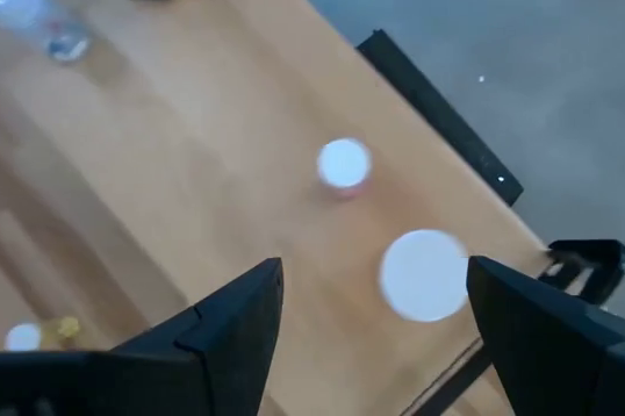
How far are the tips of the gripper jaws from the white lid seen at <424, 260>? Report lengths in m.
~0.085 metres.
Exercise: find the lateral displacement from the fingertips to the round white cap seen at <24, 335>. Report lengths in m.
Left by 0.302 metres.
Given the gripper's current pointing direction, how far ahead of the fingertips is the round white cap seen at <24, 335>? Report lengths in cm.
~17.9 centimetres.
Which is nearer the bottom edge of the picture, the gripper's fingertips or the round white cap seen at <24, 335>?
The round white cap seen at <24, 335>.
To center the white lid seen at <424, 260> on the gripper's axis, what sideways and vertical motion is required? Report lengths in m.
Right by 0.028 metres, down by 0.036 metres.
